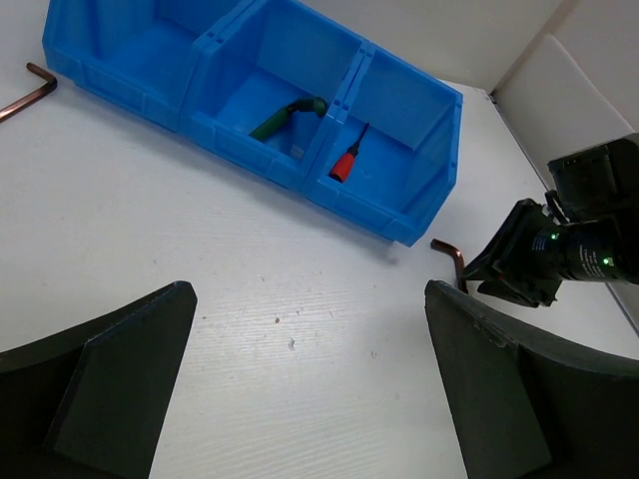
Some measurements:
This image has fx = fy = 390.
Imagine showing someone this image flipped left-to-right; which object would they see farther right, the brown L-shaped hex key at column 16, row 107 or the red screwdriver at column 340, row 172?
the brown L-shaped hex key
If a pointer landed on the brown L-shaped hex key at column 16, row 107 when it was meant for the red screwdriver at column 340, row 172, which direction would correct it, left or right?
right
